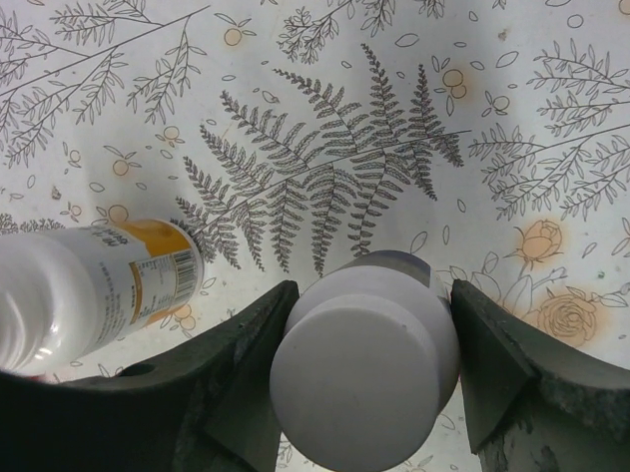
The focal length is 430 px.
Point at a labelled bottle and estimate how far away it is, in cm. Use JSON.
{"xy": [59, 292], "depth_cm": 13.7}
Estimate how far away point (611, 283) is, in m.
0.196
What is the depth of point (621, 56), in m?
0.184
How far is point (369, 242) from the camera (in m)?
0.208
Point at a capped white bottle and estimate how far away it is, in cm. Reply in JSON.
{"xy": [354, 378], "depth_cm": 9.4}
